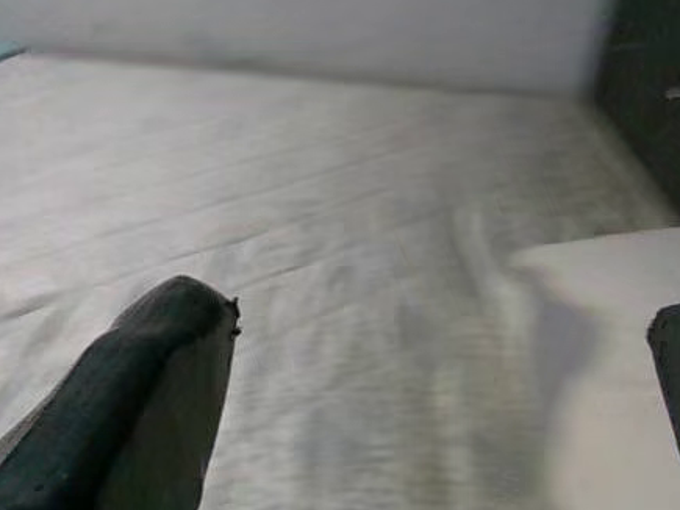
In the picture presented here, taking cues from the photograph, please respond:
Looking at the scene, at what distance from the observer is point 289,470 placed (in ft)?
1.781

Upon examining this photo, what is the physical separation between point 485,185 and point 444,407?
48.4 centimetres

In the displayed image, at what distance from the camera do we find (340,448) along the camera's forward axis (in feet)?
1.851

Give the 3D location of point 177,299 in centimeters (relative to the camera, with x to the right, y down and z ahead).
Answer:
(-2.2, 0.6, 9.1)

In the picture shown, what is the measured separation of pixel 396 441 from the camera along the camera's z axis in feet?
1.876

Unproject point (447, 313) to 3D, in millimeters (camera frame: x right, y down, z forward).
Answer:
(125, 68, 732)

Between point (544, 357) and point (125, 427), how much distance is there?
1.772ft

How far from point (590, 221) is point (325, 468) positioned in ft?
1.907

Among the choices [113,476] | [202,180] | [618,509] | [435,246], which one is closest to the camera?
[113,476]

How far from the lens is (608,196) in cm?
98.5

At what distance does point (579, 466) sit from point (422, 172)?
65.9cm

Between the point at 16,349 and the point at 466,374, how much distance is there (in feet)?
1.475

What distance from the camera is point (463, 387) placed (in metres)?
0.633

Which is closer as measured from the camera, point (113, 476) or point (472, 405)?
point (113, 476)

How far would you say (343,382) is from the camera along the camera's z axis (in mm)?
633

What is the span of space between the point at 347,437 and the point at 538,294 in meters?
0.230

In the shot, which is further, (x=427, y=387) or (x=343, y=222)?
(x=343, y=222)

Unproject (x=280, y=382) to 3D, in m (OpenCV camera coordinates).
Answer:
(-0.058, 0.125, 0.629)

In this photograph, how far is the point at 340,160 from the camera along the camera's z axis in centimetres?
105.1

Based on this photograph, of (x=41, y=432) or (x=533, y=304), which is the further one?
(x=533, y=304)

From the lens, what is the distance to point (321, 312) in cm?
72.4

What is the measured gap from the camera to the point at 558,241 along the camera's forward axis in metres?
0.868

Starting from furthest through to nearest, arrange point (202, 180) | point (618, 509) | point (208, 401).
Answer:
point (202, 180), point (618, 509), point (208, 401)
